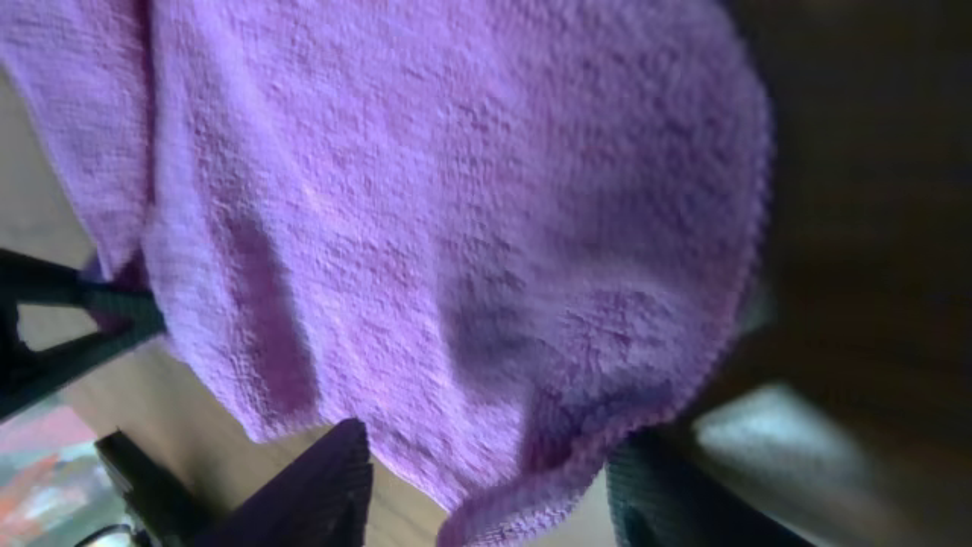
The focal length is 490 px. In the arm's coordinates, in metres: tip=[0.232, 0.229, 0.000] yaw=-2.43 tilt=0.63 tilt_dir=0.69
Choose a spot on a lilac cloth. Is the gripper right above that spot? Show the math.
Lilac cloth: pixel (427, 190)
Going straight down, the gripper lands at: (506, 426)
Error right in the picture ≈ -0.020 m
Error up in the picture ≈ 0.047 m
Picture right, in the arm's axes = (cos(yaw), sin(yaw)) = (cos(-2.43), sin(-2.43)) = (-0.757, -0.653)
Picture up, in the arm's axes = (-sin(yaw), cos(yaw)) = (0.653, -0.757)
Move = error right × picture right + error up × picture up = -0.020 × (-0.757, -0.653) + 0.047 × (0.653, -0.757) = (0.046, -0.023) m
New position = tip + move = (0.232, 0.229) + (0.046, -0.023) = (0.278, 0.206) m
Length of the move = √(0.046² + (-0.023)²) = 0.051 m
Lined up (within 0.02 m)? 0.051 ≥ 0.02, so no
